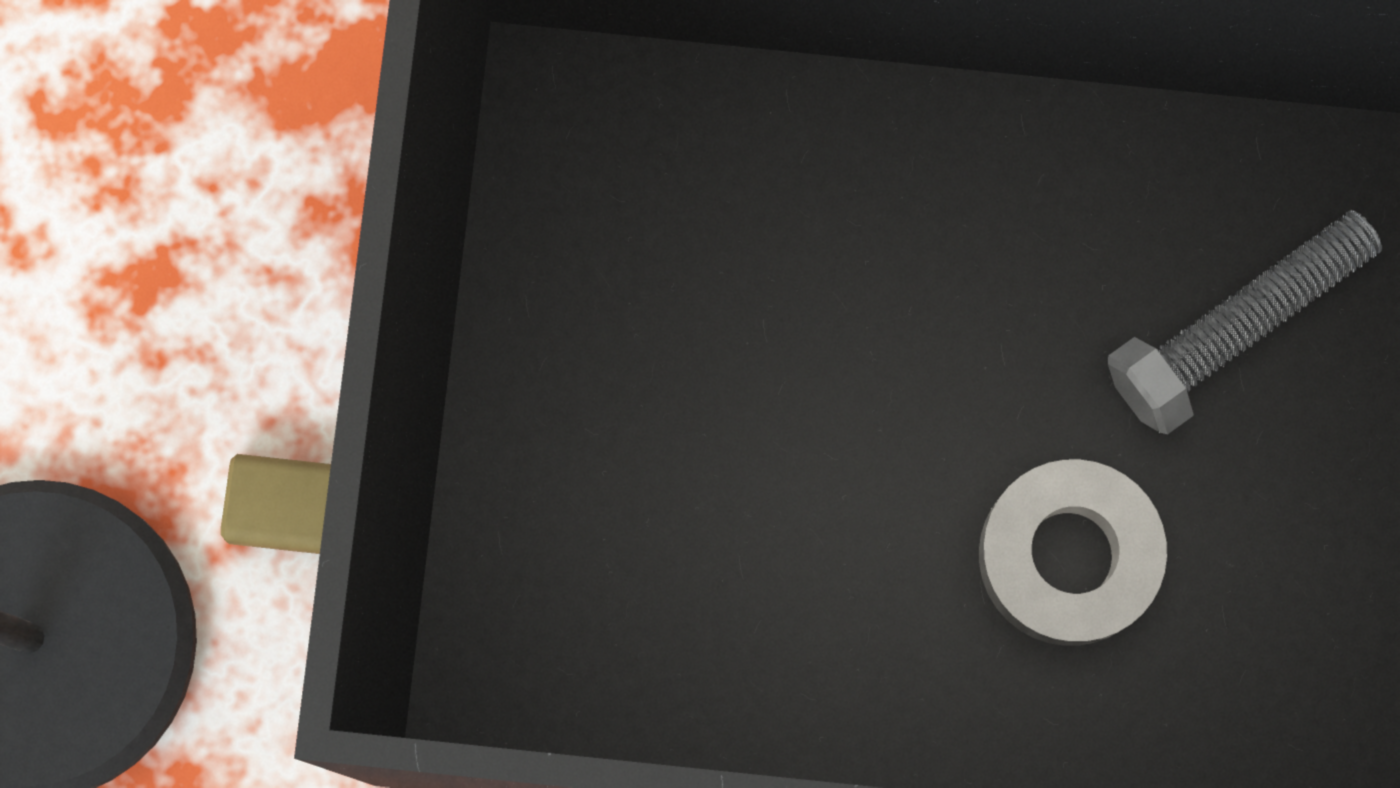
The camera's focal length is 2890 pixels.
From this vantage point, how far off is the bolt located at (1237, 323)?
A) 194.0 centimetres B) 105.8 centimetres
B) 105.8 centimetres

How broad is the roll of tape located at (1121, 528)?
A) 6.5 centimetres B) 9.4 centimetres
A) 6.5 centimetres

